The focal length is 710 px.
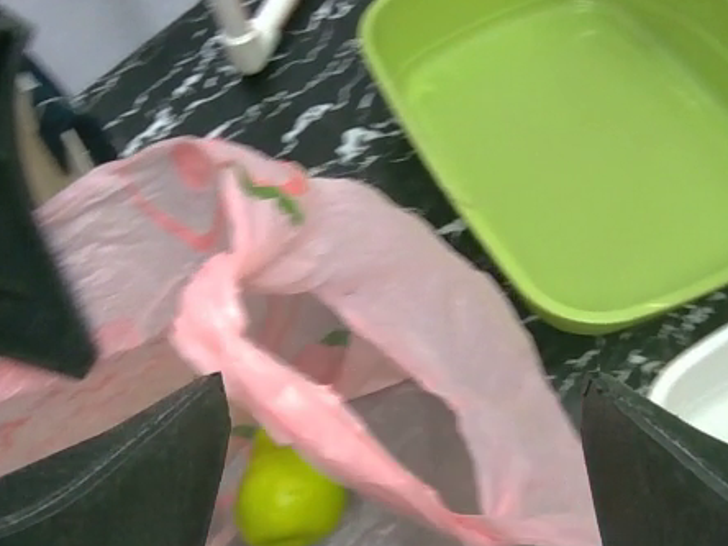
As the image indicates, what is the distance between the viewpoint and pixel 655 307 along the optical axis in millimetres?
431

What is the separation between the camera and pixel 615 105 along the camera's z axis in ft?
1.982

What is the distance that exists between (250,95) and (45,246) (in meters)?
0.468

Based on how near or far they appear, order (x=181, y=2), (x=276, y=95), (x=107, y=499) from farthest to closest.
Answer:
(x=181, y=2)
(x=276, y=95)
(x=107, y=499)

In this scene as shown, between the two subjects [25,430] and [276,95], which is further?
[276,95]

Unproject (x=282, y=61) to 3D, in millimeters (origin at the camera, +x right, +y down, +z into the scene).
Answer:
(-76, -201, 692)

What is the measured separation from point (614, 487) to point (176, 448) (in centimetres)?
7.5

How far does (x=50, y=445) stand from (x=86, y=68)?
55.0 centimetres

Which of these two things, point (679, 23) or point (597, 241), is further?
point (679, 23)

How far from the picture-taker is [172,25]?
74.0 centimetres

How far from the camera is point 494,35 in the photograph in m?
0.658

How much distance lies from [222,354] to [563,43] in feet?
1.897

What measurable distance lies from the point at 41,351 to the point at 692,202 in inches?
18.99

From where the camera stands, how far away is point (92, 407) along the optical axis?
283 mm

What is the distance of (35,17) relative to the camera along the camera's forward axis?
0.686m

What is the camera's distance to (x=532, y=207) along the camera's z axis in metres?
0.569

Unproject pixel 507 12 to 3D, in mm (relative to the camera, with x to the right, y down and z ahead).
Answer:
(133, -240, 655)

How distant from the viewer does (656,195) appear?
0.555m

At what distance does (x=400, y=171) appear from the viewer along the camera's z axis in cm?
60.9

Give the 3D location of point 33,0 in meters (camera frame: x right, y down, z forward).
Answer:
(-0.302, -0.250, 0.680)

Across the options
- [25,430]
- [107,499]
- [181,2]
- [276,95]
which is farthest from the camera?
[181,2]

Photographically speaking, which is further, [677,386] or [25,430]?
[677,386]

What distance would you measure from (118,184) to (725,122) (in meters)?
0.514
